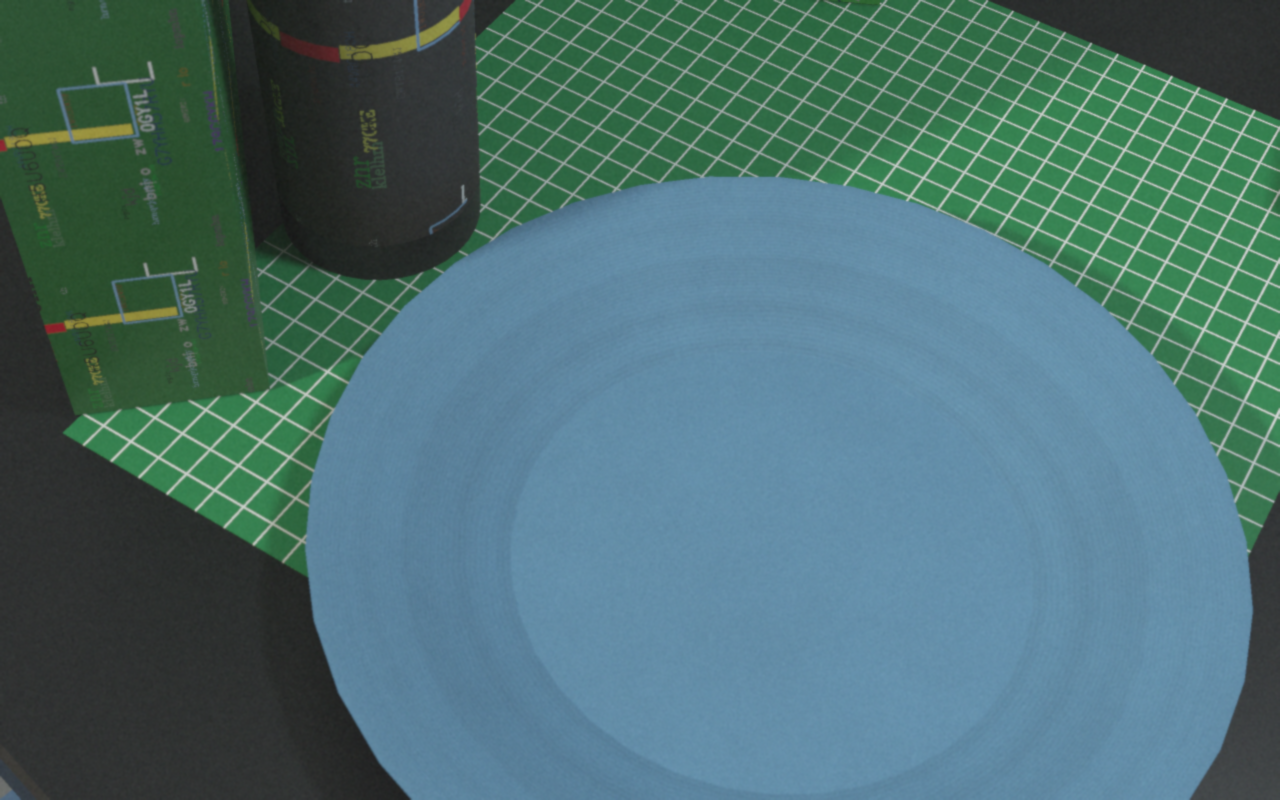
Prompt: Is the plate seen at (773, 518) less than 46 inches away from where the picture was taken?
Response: Yep

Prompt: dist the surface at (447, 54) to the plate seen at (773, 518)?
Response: 6.0 inches

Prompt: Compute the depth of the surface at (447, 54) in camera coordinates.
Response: 18.5 inches

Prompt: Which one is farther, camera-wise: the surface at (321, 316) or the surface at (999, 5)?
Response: The surface at (999, 5)

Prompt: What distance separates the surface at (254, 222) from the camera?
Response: 21.1 inches

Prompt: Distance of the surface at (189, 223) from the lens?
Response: 17.3 inches

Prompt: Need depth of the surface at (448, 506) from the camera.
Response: 18.3 inches

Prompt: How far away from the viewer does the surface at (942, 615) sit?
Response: 18.0 inches

